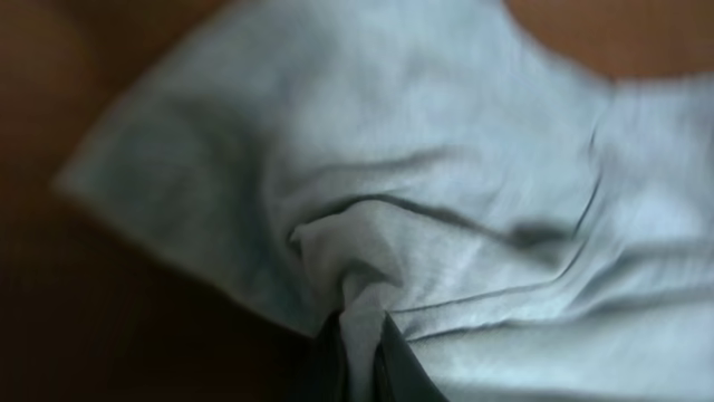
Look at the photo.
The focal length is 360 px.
Q1. is point [339, 377] further away than 30 mm from cam
(yes/no)
A1. Yes

Q2. Tell me how much more distant point [642, 40] is than point [407, 379].
A2. About 179 mm further away.

Q3. What depth would a depth sensor at the camera report for point [418, 374]?
A3. Estimated at 61 mm.

Q4. Is point [671, 44] or point [605, 55] the nearer one?
A4. Point [605, 55] is closer.

Q5. Work out how far point [414, 377] is from the camera's viewpoint.
A5. I'd say 60 mm.

Q6. Length of the straight line joining point [418, 374] and point [339, 377]?
A6. Looks like 14 mm.

Q7. Point [407, 379] to point [671, 44], how far?
A7. My estimate is 323 mm.

